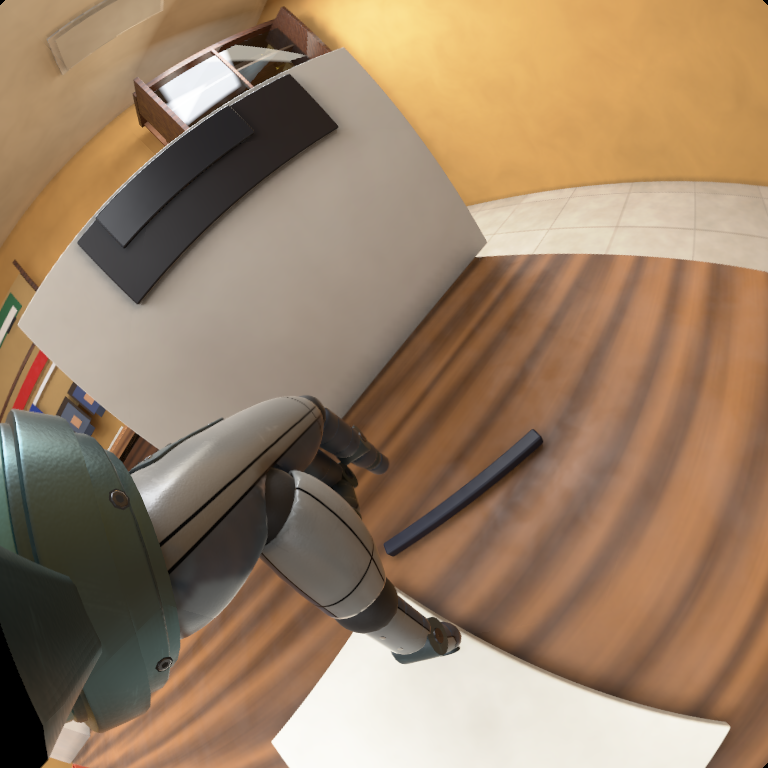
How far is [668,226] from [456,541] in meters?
2.030

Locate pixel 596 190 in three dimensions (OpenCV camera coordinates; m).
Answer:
(1.592, -1.449, 1.765)

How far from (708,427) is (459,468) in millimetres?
199

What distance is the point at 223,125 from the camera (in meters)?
0.231

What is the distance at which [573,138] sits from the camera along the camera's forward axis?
63.40 inches

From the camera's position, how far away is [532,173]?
2.145 m

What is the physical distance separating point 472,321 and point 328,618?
34.7 centimetres

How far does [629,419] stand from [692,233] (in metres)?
1.841

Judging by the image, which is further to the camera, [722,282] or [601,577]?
[722,282]

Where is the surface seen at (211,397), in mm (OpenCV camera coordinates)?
(-185, 14, 315)

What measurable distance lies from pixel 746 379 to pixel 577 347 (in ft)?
0.510

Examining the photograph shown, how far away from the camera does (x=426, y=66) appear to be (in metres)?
1.742

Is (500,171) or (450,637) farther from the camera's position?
(500,171)

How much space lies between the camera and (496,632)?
15.3cm

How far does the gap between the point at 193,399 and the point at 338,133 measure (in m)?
0.352

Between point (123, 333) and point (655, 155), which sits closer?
point (123, 333)

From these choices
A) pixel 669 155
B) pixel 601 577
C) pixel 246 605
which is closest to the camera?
pixel 601 577

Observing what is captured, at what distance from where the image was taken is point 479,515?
219 mm

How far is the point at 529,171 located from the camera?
7.047 feet

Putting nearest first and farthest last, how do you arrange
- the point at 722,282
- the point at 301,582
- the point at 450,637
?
the point at 301,582, the point at 450,637, the point at 722,282

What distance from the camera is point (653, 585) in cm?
11.2

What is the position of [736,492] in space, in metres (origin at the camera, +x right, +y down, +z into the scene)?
(0.211, 0.065, 0.103)

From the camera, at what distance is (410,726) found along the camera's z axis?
0.401 feet
